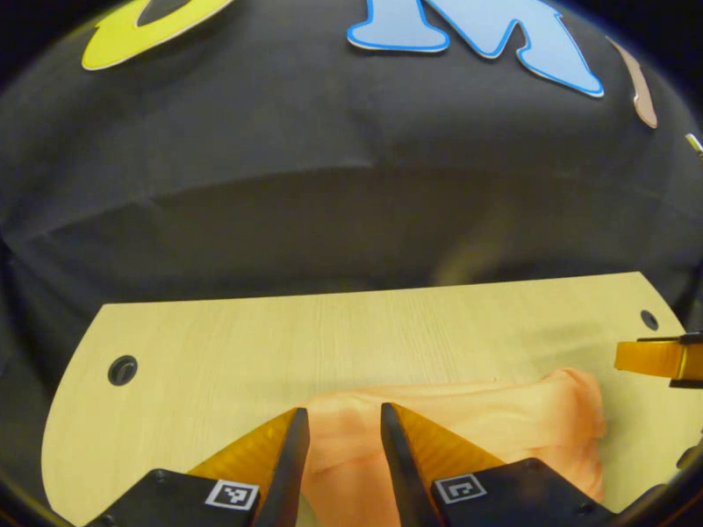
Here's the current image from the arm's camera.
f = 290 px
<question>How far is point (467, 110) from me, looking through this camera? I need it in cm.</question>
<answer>About 27.2 cm.</answer>
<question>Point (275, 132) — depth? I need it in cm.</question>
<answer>The depth is 28.3 cm.</answer>
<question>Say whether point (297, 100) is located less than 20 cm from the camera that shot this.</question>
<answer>No.</answer>
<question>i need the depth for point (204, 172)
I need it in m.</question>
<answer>The depth is 0.295 m.</answer>
